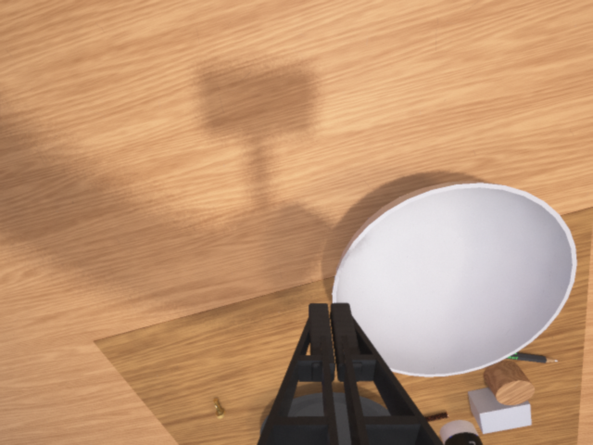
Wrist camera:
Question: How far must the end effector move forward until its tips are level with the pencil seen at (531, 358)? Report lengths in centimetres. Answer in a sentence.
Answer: In the gripper's forward direction, the gap from the tips to the pencil seen at (531, 358) measures 14.5 cm.

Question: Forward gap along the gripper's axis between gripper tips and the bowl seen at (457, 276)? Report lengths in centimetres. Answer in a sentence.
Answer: Counting only the direction the gripper points, the bowl seen at (457, 276) is ahead of the jaw tips by 15.5 cm.

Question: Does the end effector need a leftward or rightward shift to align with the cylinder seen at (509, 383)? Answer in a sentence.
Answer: The cylinder seen at (509, 383) is positioned to the gripper's right.

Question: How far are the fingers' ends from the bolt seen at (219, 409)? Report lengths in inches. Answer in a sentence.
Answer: The bolt seen at (219, 409) sits 14.0 in from the gripper's fingertips.

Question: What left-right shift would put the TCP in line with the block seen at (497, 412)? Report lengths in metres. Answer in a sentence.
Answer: Compared with the fingertips, the block seen at (497, 412) sits off to the side by 0.214 m right.

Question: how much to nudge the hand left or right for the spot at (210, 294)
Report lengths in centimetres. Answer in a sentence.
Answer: Compared with the fingertips, the spot at (210, 294) sits off to the side by 10.2 cm left.

